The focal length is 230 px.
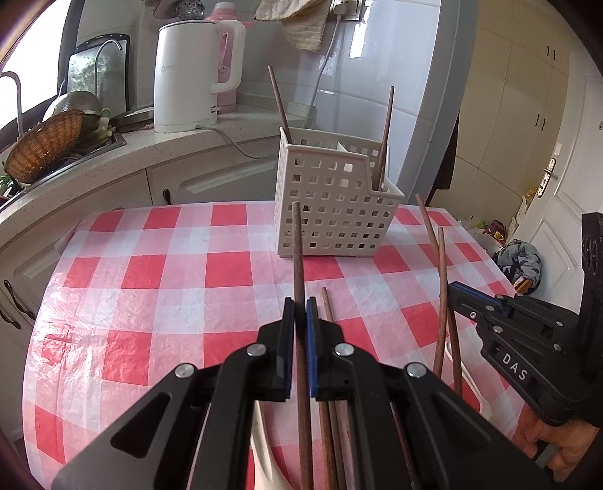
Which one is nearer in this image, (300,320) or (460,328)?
(300,320)

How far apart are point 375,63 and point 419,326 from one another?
0.550 metres

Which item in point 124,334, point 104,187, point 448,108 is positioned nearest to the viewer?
point 124,334

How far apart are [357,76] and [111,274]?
2.071 feet

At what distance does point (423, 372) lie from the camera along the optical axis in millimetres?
60

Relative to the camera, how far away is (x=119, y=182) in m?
0.320

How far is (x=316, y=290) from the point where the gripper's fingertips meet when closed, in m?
0.137

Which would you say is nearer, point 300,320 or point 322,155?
point 300,320

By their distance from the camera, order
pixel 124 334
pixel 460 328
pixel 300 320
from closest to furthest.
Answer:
pixel 300 320, pixel 124 334, pixel 460 328

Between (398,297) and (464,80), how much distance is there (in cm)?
64.7

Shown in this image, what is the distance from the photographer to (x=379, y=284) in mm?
286

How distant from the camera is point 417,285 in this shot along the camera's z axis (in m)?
0.293

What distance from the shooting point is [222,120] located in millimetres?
481

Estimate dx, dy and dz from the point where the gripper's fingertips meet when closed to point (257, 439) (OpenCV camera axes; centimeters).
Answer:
(-3.3, 11.4, 0.3)

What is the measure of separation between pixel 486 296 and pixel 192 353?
0.835 ft

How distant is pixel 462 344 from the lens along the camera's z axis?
22.5 centimetres

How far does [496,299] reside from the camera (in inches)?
5.08

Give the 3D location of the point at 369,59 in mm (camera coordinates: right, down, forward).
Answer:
(163, -446, 398)

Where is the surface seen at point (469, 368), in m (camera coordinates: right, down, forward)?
(0.205, 0.146, 0.198)

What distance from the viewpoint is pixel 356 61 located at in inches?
16.59

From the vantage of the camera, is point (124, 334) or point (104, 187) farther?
point (104, 187)

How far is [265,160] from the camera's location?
59.4 centimetres

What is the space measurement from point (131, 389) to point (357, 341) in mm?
228

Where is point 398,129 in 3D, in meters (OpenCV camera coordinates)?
(0.224, -0.270, 0.449)

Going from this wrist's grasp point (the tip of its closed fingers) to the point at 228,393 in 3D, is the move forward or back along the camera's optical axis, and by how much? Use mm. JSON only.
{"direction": "back", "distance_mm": 77}

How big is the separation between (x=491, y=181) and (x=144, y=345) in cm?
242.5

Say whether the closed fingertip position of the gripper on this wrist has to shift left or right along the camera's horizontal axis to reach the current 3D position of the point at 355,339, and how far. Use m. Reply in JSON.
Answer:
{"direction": "right", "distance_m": 0.056}
